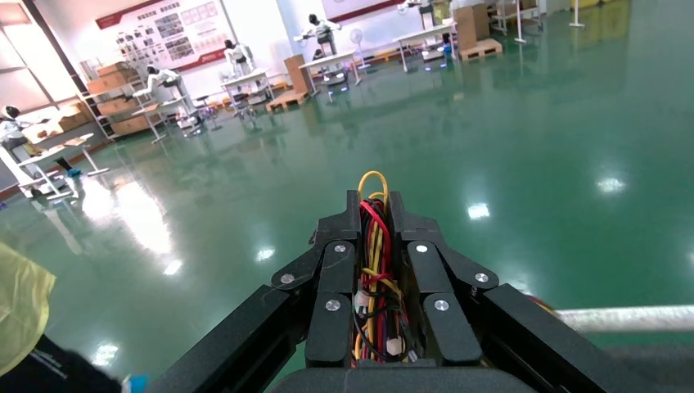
the point at <508, 171> distance from lens: 2.48m
Euclidean distance the point at <327, 62> to the point at <169, 298>: 5.47m
depth margin the point at <320, 17> over the point at <150, 282>: 4.19m
the point at <99, 215> depth value: 3.80m
Distance (the point at <99, 215>, the point at <114, 209>): 0.15m
deeper object, the point at <327, 62> vs the point at <114, 209>: The point at <327, 62>
the point at <169, 298> depth: 2.17m
